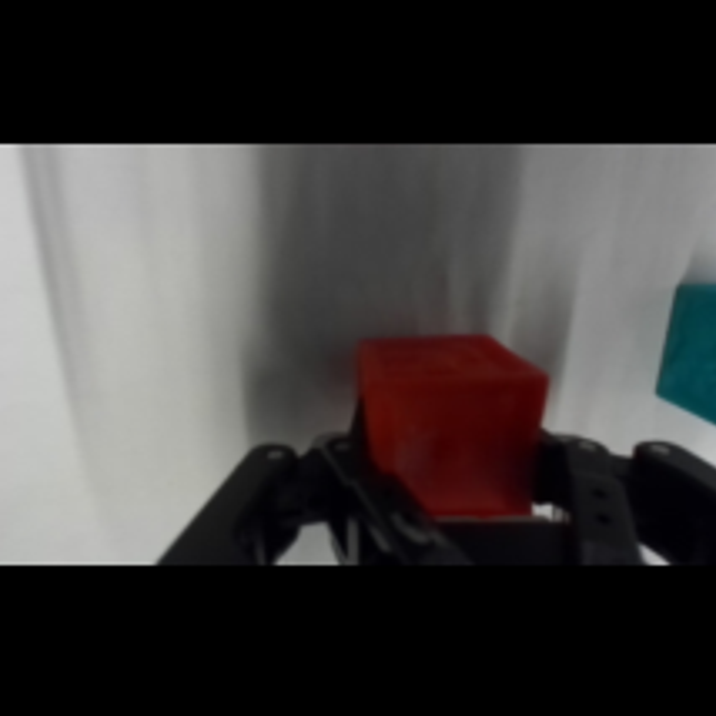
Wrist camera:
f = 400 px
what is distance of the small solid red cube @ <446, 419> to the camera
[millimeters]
118

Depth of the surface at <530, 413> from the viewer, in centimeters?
11.9

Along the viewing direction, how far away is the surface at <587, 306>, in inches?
7.3

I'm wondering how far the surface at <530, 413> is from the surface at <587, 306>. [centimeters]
9.4

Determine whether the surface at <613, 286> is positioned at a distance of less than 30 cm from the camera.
yes

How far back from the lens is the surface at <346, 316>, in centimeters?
17.9

